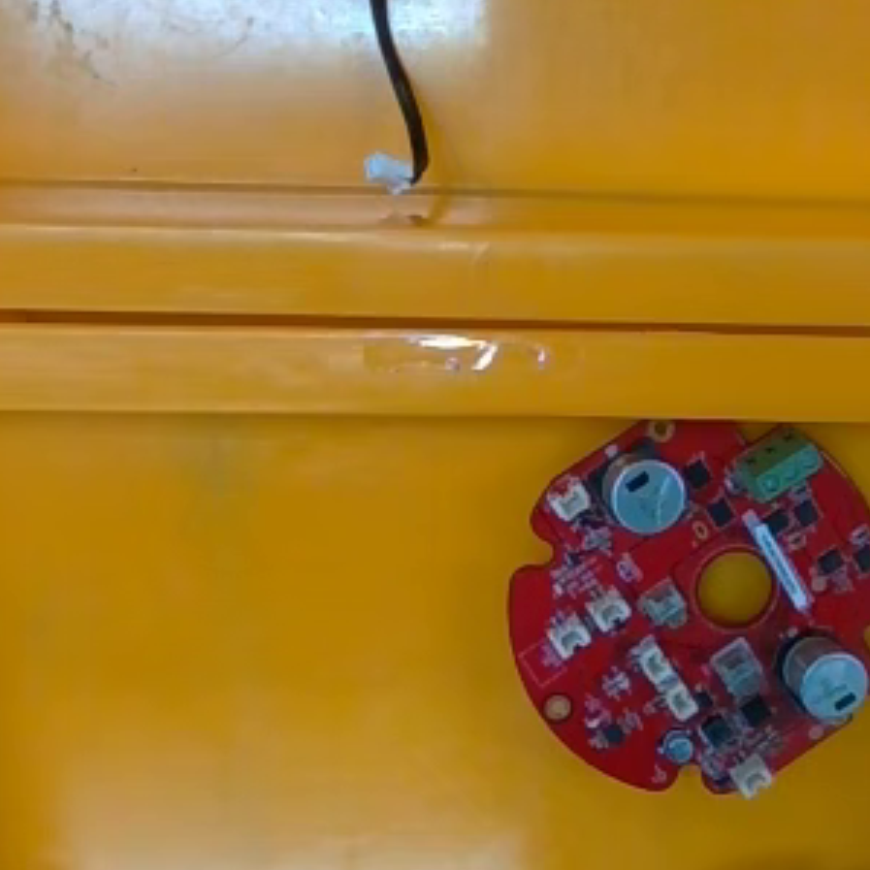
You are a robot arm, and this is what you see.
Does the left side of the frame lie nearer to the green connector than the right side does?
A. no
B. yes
A

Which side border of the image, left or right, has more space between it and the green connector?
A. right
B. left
B

